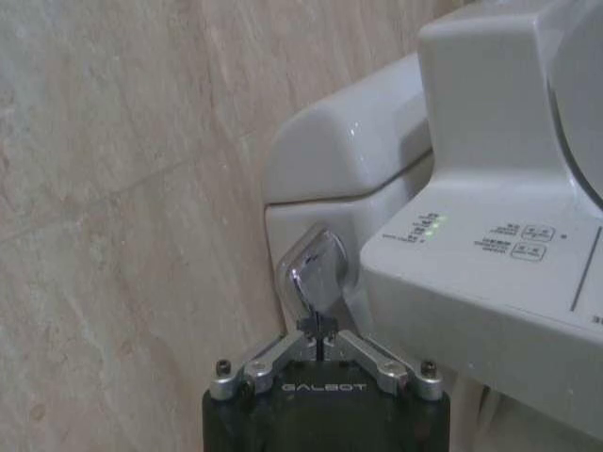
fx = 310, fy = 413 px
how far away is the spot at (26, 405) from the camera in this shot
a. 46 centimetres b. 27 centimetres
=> b
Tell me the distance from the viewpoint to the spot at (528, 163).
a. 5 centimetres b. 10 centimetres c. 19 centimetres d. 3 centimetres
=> c
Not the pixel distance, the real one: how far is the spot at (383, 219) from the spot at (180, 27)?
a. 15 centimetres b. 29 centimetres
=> b
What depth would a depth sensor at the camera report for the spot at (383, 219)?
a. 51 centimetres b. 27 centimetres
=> b
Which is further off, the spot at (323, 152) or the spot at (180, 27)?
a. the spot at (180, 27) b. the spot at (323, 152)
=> a
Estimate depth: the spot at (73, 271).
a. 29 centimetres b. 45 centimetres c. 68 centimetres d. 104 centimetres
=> a
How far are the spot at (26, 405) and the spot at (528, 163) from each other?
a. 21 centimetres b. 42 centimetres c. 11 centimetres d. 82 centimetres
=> b
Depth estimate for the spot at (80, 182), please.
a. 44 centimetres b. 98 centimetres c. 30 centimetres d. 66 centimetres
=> c
